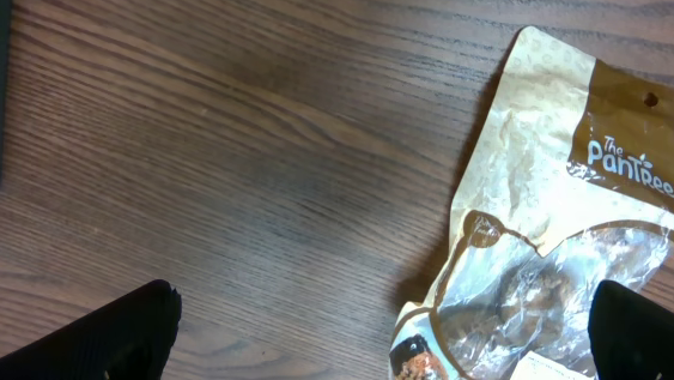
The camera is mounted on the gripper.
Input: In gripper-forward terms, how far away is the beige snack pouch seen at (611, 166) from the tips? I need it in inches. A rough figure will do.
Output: 4 inches
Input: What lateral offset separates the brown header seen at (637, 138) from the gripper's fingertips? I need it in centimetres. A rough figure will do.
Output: 13 centimetres to the right
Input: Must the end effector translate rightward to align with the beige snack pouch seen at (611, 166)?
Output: Yep
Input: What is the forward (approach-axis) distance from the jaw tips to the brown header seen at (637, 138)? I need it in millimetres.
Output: 112 millimetres
